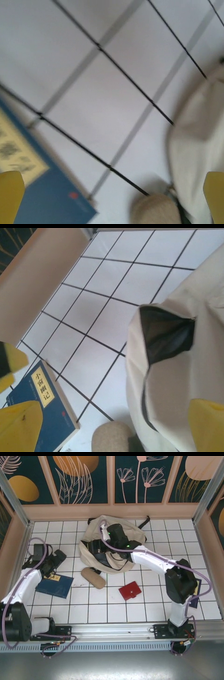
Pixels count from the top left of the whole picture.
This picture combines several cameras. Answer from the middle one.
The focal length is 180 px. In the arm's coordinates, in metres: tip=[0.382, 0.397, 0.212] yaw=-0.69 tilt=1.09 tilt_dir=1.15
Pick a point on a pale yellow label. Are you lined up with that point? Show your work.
Pale yellow label: at (43, 387)
Spot straight below the gripper: (156, 426)
Gap right in the picture ≈ -0.254 m
Gap up in the picture ≈ 0.102 m
Picture right, in the arm's axes = (cos(yaw), sin(yaw)) = (cos(-0.69), sin(-0.69)) = (0.771, -0.637)
Picture up, in the arm's axes = (-sin(yaw), cos(yaw)) = (0.637, 0.771)
Move = gap right × picture right + gap up × picture up = -0.254 × (0.771, -0.637) + 0.102 × (0.637, 0.771) = (-0.131, 0.240) m
Goal = tip + move = (0.382, 0.397) + (-0.131, 0.240) = (0.251, 0.637) m
Length of the move = √((-0.131)² + 0.240²) = 0.273 m
Lined up (within 0.02 m)? 0.273 ≥ 0.02, so no
